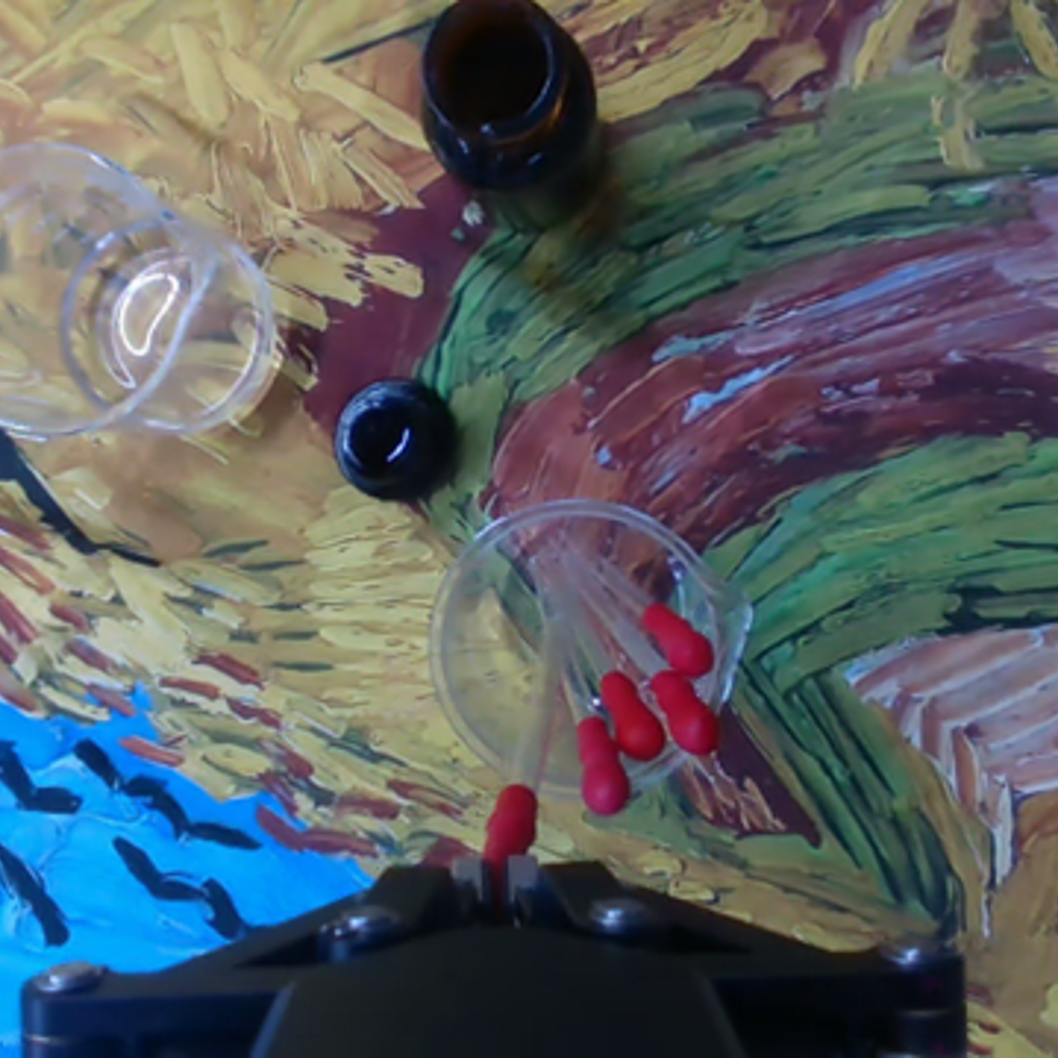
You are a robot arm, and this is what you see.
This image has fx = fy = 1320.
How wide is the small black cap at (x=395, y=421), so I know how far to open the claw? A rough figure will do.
about 4 centimetres
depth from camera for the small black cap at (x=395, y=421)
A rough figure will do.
about 47 centimetres
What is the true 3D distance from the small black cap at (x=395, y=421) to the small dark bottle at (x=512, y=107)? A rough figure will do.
about 12 centimetres
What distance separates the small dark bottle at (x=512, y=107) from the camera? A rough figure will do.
about 39 centimetres
